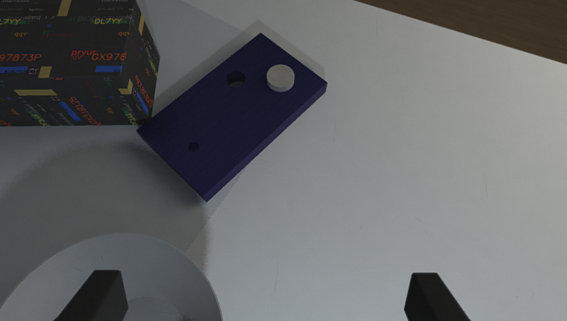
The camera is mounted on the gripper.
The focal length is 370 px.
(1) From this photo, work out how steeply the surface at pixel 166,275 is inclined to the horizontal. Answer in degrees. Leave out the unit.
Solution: 61
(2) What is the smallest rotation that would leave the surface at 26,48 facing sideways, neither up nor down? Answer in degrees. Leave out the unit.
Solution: 90
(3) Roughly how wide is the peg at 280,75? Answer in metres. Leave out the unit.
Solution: 0.029
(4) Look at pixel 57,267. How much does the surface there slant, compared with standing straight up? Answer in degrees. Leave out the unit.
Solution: 25
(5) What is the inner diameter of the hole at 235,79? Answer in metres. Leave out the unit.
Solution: 0.021
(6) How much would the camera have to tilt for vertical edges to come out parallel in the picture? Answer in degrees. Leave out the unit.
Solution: 66
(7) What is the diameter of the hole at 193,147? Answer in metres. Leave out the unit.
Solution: 0.011
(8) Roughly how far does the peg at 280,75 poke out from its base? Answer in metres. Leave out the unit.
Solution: 0.008
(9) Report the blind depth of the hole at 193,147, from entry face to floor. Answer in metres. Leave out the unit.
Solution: 0.006
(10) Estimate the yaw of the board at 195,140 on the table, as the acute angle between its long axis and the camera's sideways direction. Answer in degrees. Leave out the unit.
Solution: 47
